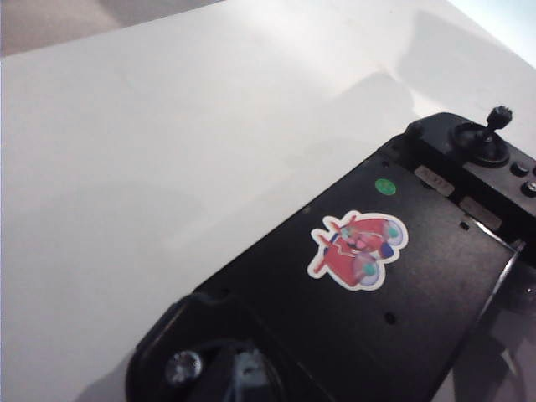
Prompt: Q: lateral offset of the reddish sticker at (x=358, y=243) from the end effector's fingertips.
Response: Looks like 43 millimeters to the right.

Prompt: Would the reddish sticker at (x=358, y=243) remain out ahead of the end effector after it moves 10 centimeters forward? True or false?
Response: false

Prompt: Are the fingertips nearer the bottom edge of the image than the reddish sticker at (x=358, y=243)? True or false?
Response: True.

